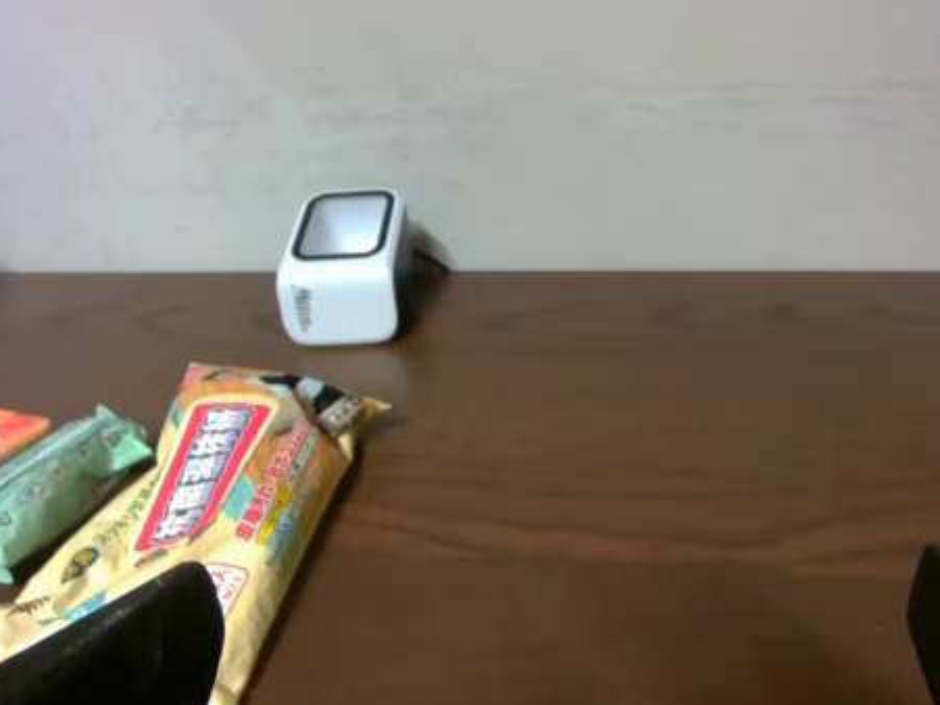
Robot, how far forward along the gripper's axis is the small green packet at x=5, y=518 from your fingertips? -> 188 millimetres
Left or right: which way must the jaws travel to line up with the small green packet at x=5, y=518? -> left
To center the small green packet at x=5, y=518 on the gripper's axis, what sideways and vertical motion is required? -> 262 millimetres left / 125 millimetres down
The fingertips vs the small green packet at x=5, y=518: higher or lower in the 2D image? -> lower
